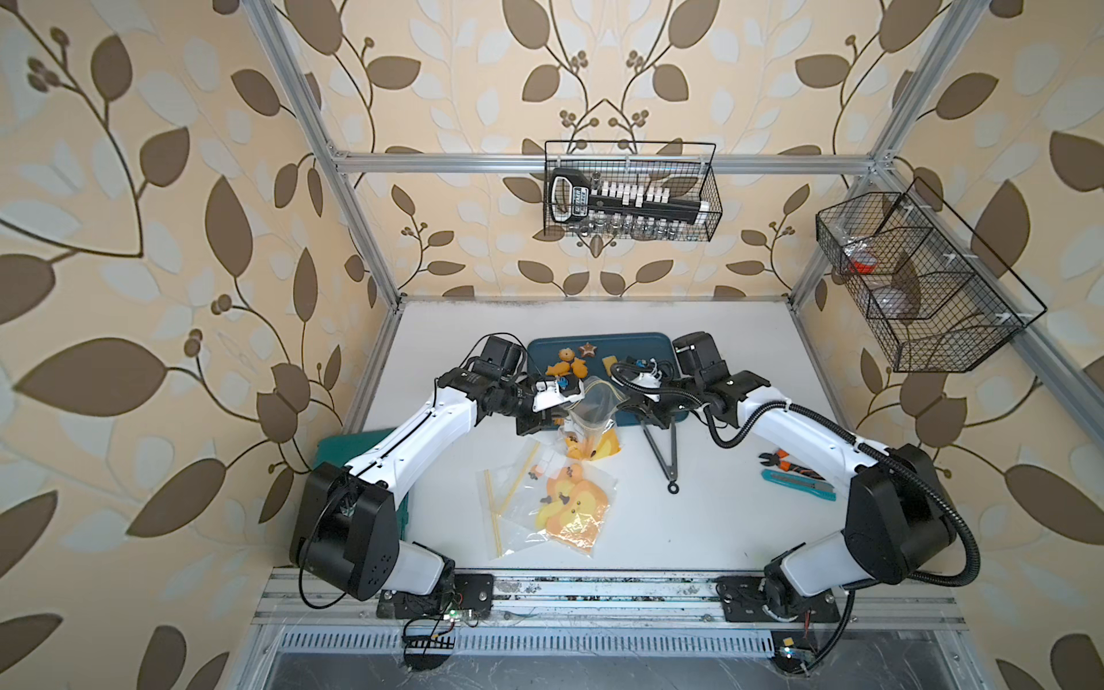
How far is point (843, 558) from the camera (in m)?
0.521
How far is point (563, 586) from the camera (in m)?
0.771
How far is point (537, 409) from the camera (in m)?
0.728
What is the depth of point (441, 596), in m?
0.664
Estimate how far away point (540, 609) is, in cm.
74.6
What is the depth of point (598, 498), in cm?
85.8
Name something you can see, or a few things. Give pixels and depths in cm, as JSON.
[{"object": "clear zip bag yellow strip", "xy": [514, 490], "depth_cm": 88.3}]
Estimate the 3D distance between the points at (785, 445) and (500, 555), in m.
0.552
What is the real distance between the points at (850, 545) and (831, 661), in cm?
38.2
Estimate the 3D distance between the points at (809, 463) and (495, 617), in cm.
57.7
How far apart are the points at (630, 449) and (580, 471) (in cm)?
12.2
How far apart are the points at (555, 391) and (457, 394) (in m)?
0.177
